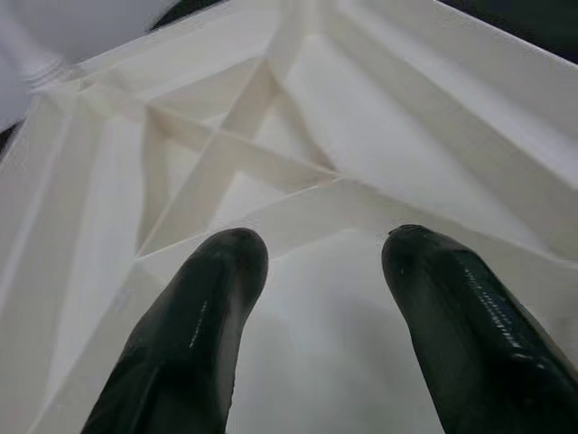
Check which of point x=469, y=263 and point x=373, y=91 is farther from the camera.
point x=373, y=91
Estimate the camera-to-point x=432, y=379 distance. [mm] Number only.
75
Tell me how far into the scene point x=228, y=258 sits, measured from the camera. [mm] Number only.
78
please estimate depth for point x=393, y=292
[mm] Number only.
100
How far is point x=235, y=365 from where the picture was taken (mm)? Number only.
76
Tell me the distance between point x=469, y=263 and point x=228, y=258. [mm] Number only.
48
